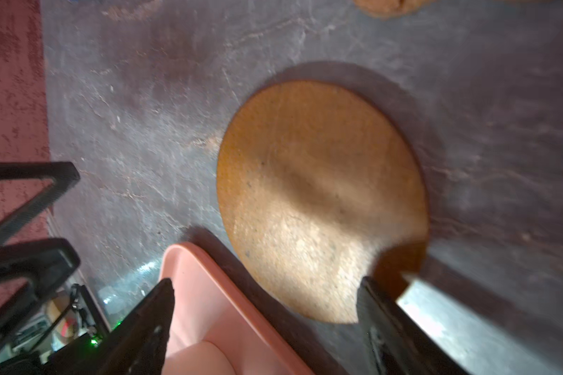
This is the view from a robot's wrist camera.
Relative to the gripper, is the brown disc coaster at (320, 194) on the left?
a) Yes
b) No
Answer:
b)
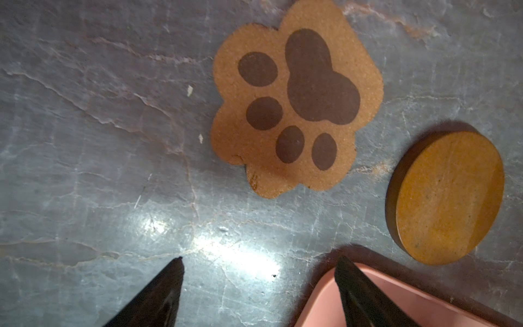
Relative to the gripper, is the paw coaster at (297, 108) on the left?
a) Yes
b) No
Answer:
b)
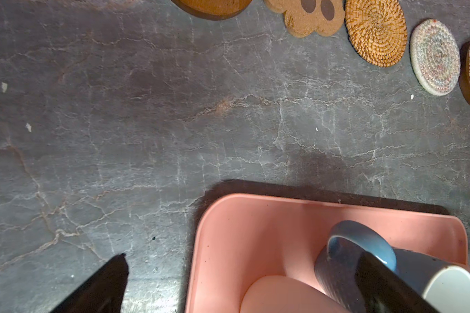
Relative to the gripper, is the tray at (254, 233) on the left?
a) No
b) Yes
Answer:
a)
